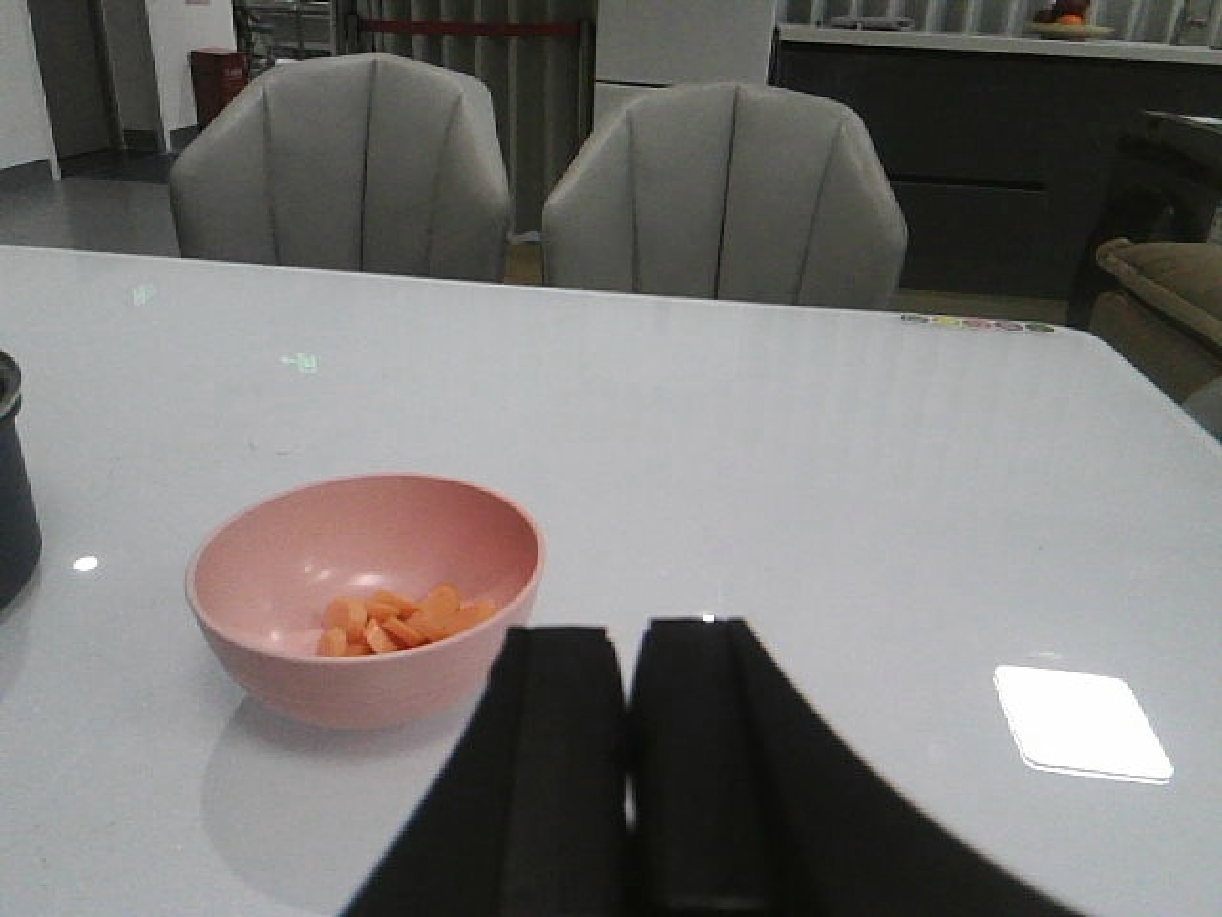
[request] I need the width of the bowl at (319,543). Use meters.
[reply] 0.123 metres
